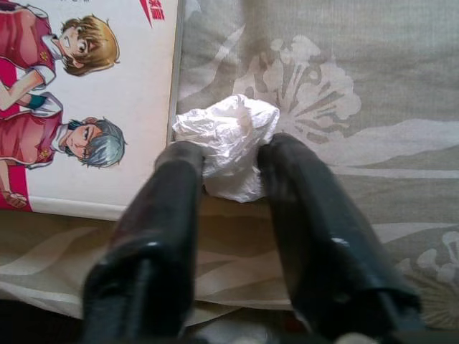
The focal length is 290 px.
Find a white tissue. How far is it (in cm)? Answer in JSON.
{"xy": [232, 128], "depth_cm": 11.1}
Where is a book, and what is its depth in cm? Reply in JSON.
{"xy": [90, 66], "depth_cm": 10.6}
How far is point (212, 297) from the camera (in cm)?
14.5
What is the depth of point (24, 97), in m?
0.108
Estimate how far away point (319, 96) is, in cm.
11.1
